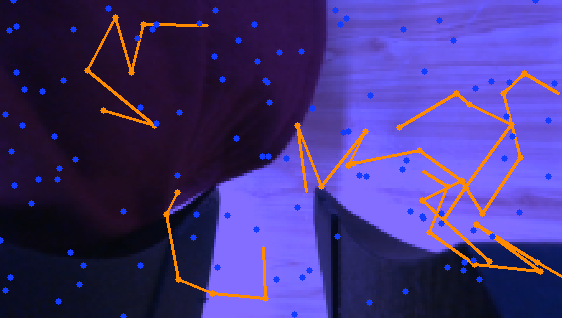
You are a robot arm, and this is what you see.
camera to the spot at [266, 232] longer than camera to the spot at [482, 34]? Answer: yep
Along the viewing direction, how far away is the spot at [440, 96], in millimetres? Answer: That's 206 mm.
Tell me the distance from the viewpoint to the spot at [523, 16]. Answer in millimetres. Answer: 188 mm, roughly.
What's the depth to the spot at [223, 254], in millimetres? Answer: Estimated at 263 mm.
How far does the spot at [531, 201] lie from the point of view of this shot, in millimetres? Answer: Depth: 209 mm.
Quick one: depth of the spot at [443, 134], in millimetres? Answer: About 211 mm.
